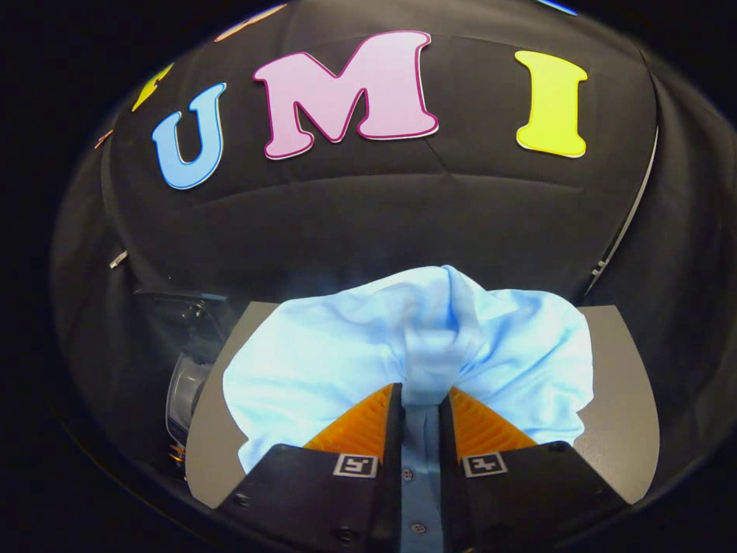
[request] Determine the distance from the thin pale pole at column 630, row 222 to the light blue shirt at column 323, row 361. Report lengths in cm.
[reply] 74.2
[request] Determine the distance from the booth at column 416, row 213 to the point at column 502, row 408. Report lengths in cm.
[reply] 48.4
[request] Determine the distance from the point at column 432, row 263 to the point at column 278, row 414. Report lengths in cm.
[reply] 54.5
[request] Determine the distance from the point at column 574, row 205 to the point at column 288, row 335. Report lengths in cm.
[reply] 60.7
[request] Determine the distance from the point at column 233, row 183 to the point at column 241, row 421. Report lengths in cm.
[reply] 60.7
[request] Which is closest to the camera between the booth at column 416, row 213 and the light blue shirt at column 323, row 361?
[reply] light blue shirt
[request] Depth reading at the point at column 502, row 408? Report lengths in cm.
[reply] 10.4
